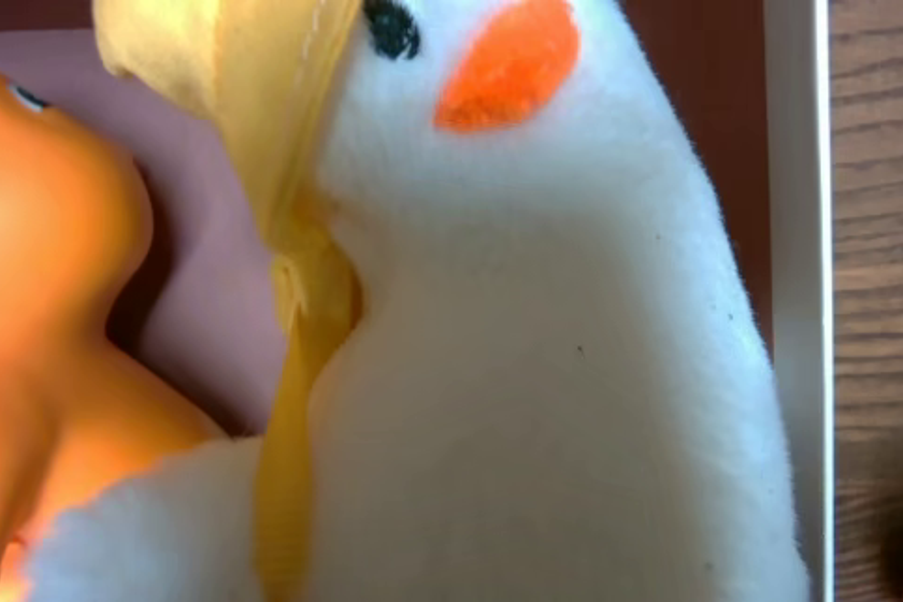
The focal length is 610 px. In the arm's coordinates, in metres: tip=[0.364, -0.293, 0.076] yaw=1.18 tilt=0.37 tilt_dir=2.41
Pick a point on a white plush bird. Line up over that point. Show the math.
White plush bird: at (541, 414)
Where the gripper would land: (485, 423)
Error right in the image ≈ -0.002 m
Error up in the image ≈ 0.031 m
Image right, in the arm's axes = (cos(yaw), sin(yaw)) = (cos(1.18), sin(1.18)) = (0.381, 0.925)
Image up, in the arm's axes = (-sin(yaw), cos(yaw)) = (-0.925, 0.381)
Move = error right * image right + error up * image up = -0.002 * (0.381, 0.925) + 0.031 * (-0.925, 0.381) = (-0.029, 0.010) m
Target = tip + move = (0.364, -0.293) + (-0.029, 0.010) = (0.335, -0.283) m
Length of the move = sqrt((-0.029)^2 + 0.010^2) = 0.031 m
Lined up already (within 0.02 m)? 0.031 >= 0.02, so no
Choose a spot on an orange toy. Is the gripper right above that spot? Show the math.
Orange toy: at (17, 318)
Where the gripper would land: (485, 423)
Error right in the image ≈ -0.089 m
Error up in the image ≈ 0.035 m
Image right, in the arm's axes = (cos(yaw), sin(yaw)) = (cos(1.18), sin(1.18)) = (0.381, 0.925)
Image up, in the arm's axes = (-sin(yaw), cos(yaw)) = (-0.925, 0.381)
Move = error right * image right + error up * image up = -0.089 * (0.381, 0.925) + 0.035 * (-0.925, 0.381) = (-0.066, -0.069) m
Target = tip + move = (0.364, -0.293) + (-0.066, -0.069) = (0.298, -0.362) m
Length of the move = sqrt((-0.066)^2 + (-0.069)^2) = 0.095 m
Lined up (within 0.02 m)? 0.095 >= 0.02, so no
